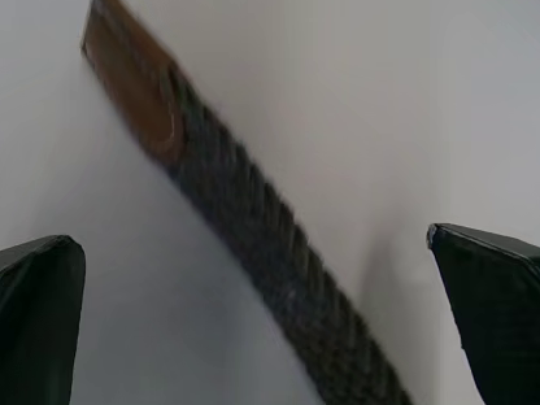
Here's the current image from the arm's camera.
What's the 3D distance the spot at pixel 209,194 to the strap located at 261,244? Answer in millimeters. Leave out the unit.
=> 17
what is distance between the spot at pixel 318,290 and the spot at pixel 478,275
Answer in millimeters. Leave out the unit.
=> 27
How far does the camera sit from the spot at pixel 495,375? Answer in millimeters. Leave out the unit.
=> 85
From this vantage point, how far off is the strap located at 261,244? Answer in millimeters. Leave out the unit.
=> 104
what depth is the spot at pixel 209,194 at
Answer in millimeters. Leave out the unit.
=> 111
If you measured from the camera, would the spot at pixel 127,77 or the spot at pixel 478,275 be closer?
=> spot at pixel 478,275
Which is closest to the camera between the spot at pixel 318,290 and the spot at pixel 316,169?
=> spot at pixel 318,290
